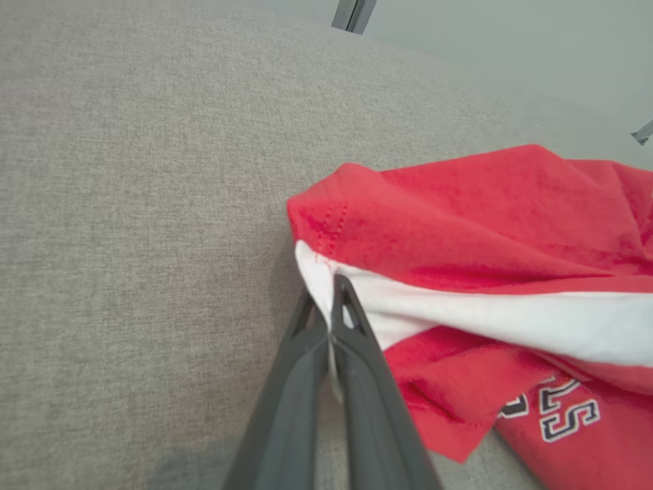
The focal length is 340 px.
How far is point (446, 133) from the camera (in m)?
0.261
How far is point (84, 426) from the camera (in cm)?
9.6
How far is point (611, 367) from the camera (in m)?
0.137
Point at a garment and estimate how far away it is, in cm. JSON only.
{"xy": [550, 305], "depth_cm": 13.4}
